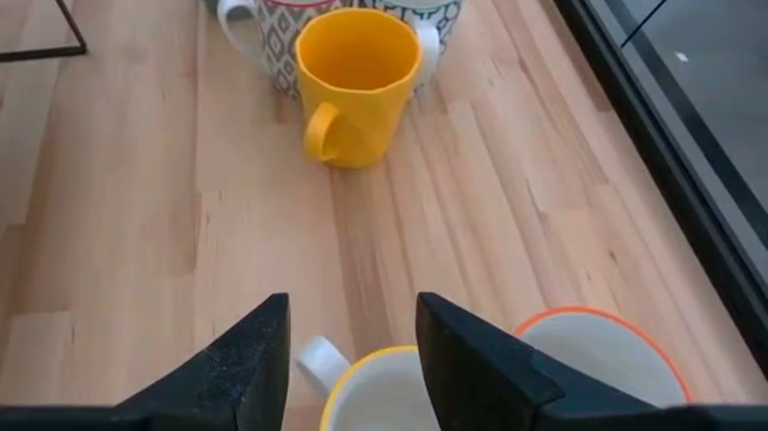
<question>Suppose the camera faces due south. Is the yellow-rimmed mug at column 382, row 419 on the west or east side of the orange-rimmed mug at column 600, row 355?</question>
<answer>East</answer>
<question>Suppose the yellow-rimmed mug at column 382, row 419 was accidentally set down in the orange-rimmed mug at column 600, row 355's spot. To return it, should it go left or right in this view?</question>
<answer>Left</answer>
